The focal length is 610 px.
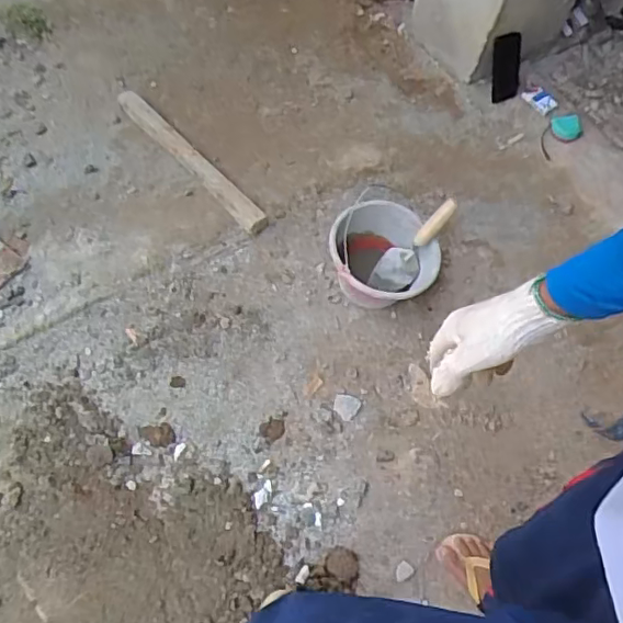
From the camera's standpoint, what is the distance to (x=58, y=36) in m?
1.854

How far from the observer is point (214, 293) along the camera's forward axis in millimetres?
1423

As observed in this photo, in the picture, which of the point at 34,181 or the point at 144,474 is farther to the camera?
the point at 34,181

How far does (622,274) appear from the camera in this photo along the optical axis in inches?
19.11

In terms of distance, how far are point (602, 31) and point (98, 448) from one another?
1.970 m

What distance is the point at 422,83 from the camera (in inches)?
70.90

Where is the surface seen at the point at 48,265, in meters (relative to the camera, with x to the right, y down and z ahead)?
(-0.610, -0.106, 1.420)

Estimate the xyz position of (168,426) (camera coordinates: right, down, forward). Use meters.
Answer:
(-0.299, 0.239, 1.277)

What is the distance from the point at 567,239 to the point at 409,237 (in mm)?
453

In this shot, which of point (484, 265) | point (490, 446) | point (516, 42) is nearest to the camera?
point (490, 446)

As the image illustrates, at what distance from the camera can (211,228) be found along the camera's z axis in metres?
1.484

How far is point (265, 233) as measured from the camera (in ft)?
4.909

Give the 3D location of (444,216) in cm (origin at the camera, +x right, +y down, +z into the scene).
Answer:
(28.9, -20.6, 132.8)

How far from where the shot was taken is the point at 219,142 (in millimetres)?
1623

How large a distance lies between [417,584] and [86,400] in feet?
2.500

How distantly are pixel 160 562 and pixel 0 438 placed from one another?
408mm

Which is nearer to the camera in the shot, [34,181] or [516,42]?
[34,181]

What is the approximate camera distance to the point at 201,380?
1328 mm

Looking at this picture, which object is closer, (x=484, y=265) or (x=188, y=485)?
(x=188, y=485)

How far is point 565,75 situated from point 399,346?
3.605ft

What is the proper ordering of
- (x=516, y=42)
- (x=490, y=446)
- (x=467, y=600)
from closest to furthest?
(x=467, y=600), (x=490, y=446), (x=516, y=42)

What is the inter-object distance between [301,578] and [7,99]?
58.99 inches

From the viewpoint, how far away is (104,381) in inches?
51.50
